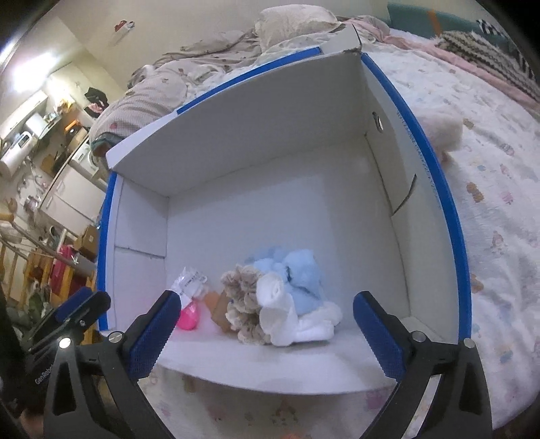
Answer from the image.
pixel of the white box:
(x=338, y=111)
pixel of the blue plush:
(x=297, y=274)
